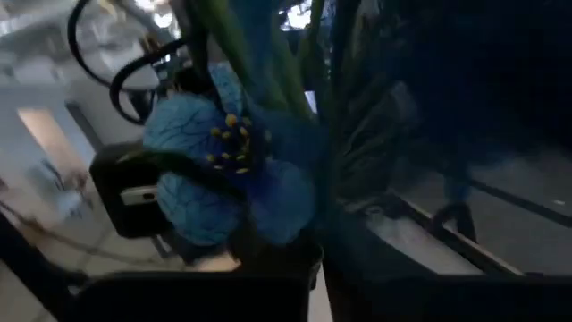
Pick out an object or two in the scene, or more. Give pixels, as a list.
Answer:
- blue bloom (223, 170)

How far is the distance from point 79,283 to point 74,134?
5597 millimetres

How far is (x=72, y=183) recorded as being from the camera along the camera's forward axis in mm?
4899

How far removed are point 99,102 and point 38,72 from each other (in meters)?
0.899

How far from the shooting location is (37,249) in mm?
527

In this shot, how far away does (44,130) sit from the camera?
467.1cm

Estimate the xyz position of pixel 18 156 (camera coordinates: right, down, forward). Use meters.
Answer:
(-4.109, -0.103, 4.384)

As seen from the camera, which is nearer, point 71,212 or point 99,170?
point 99,170

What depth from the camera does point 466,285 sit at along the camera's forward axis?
0.115 ft

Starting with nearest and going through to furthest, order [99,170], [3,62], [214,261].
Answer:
[99,170] → [214,261] → [3,62]

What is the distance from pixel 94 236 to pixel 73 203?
167.4 centimetres

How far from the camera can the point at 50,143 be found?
4716mm

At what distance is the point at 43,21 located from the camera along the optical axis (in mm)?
3732

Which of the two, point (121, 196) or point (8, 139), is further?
point (8, 139)

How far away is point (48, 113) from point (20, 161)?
886 mm

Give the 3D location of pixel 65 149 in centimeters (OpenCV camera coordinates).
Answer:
(-376.5, -22.0, 487.3)

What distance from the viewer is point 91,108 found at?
16.907 ft

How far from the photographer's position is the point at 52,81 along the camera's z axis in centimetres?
474.7
